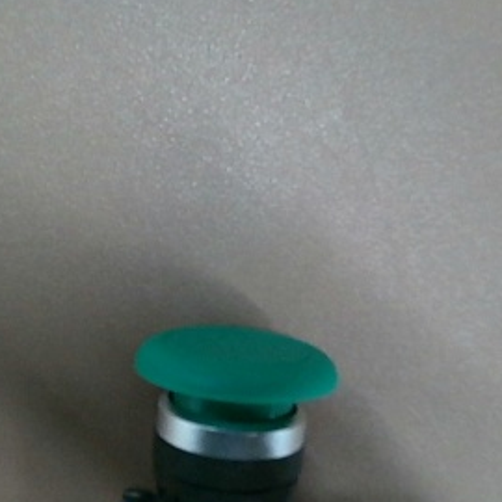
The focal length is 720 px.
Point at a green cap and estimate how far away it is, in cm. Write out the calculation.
Location: (242, 378)
Edges: (142, 376), (337, 376)
Size in pixels = 337 - 142 = 195 px
True size ~ 3.7 cm
Distance = focal length * true size / size in pixels = 720 * 3.7 / 195 = 13.7 cm
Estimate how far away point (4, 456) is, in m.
0.160
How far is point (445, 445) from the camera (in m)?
0.159
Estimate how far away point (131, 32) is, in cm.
15.2
